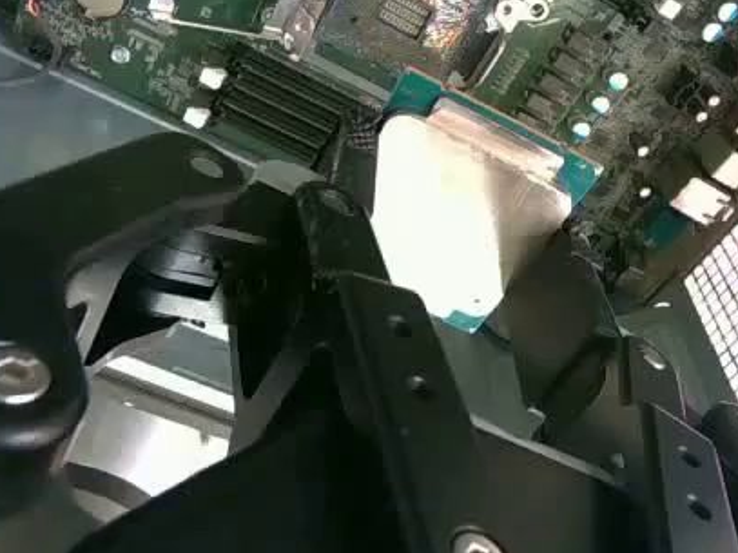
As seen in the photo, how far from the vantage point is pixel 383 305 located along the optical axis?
3.51 inches

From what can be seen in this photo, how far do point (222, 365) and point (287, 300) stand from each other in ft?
0.43

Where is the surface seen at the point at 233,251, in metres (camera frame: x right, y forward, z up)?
(-0.020, 0.109, 0.004)

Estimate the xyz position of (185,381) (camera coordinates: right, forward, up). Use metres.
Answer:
(-0.054, 0.218, -0.031)

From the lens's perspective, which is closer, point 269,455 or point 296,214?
point 269,455

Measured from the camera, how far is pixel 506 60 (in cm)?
29.9

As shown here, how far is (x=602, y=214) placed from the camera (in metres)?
0.34

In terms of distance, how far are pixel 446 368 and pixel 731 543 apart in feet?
0.12

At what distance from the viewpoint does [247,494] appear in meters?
0.07

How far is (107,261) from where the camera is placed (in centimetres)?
8.5

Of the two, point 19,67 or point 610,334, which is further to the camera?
point 19,67

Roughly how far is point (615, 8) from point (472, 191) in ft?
0.59

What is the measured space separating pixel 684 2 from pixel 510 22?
6.7 cm

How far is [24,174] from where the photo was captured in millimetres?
261

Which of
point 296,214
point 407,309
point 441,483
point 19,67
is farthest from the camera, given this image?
point 19,67

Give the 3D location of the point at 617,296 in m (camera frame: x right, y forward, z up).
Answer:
(0.121, 0.344, -0.010)

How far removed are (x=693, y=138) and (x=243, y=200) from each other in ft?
0.87

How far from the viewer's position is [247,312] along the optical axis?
11.4 centimetres

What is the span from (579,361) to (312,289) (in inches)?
2.05

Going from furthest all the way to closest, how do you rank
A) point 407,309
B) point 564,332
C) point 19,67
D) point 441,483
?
point 19,67 → point 564,332 → point 407,309 → point 441,483

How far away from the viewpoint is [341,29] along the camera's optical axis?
29.4cm

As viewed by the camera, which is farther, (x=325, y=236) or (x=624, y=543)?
(x=325, y=236)

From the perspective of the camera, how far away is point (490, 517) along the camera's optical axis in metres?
0.07
